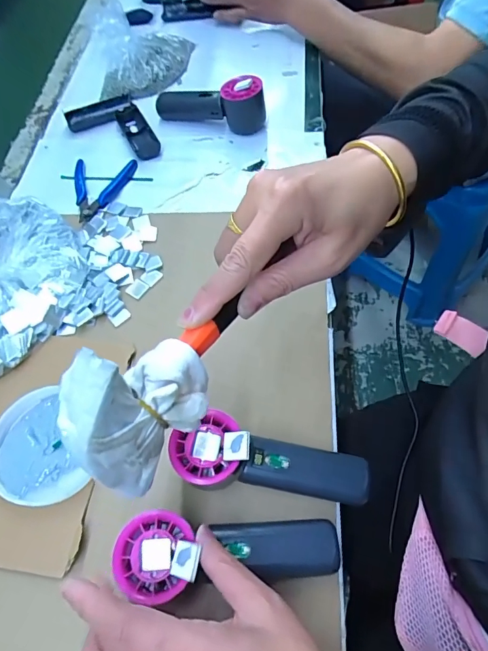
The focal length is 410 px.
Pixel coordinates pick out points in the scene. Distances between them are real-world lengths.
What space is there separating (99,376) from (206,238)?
0.991 feet

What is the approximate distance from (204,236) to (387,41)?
0.40 meters

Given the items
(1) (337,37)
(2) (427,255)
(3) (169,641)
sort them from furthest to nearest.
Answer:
(2) (427,255), (1) (337,37), (3) (169,641)

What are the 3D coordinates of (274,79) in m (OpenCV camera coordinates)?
(0.049, -0.393, 0.654)

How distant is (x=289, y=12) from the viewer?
2.199ft

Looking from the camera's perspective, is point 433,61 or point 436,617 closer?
point 436,617

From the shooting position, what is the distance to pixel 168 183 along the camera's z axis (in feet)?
1.79

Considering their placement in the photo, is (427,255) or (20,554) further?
(427,255)

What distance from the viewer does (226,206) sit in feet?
1.66

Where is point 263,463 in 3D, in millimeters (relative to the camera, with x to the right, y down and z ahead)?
(15, 108, 320)

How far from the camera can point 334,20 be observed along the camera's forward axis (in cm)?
62.1

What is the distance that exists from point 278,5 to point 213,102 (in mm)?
256

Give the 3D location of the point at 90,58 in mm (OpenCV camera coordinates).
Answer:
(-265, -462, 706)

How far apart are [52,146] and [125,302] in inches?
12.24

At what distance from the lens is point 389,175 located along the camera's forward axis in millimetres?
258

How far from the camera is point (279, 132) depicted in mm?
593

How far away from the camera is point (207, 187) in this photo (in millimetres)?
523

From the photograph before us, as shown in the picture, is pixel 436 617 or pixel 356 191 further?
pixel 436 617

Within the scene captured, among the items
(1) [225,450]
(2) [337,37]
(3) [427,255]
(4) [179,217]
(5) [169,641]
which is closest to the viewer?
(5) [169,641]

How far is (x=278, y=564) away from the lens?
0.951ft

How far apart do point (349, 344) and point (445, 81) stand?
3.181ft

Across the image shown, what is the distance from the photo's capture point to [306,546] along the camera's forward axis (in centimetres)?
29.9

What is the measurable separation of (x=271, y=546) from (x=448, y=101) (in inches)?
13.39
